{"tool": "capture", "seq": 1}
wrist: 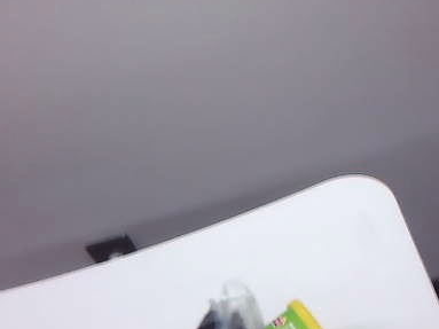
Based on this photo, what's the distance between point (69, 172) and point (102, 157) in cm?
~6.9 centimeters.

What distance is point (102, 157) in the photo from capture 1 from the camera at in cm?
~90.9 centimeters.

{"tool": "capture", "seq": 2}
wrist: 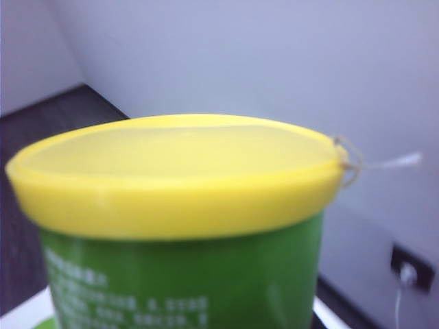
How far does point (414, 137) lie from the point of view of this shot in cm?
~52.6 centimeters.

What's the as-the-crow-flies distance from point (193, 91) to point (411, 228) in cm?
~74.5 centimeters.

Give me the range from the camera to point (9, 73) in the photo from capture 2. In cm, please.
~218.5 centimeters.

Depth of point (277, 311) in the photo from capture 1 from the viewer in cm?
~43.7 centimeters.

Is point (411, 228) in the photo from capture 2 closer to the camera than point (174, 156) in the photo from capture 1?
Yes.

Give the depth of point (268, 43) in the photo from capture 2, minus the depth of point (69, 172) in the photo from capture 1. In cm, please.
-25.1 centimeters.

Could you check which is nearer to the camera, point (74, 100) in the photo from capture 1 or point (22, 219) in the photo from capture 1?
Point (74, 100) in the photo from capture 1.

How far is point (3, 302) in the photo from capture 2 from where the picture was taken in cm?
~123.3 centimeters.

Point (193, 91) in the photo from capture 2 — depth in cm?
~105.6 centimeters.

